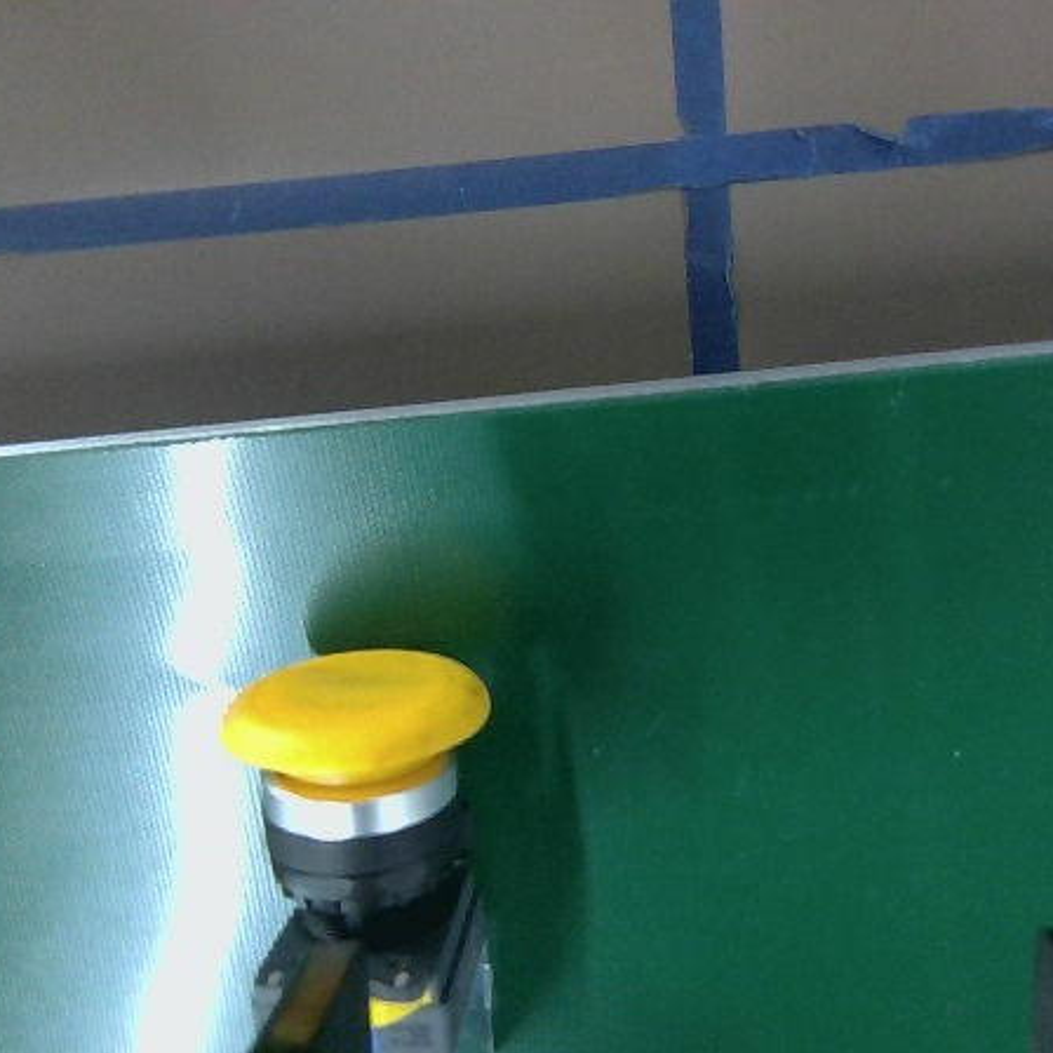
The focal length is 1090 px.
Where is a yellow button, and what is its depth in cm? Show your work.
Pixel: (360, 718)
Edge pixels: (224, 722), (483, 722)
Span in pixels = 483 − 224 = 259 px
Physical span ≈ 3.8 cm
Distance = focal length × physical span ÷ span in pixels = 1090 × 3.8 ÷ 259 = 16.0 cm
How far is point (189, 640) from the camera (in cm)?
18.0
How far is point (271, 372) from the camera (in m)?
0.237
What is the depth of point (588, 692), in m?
0.180
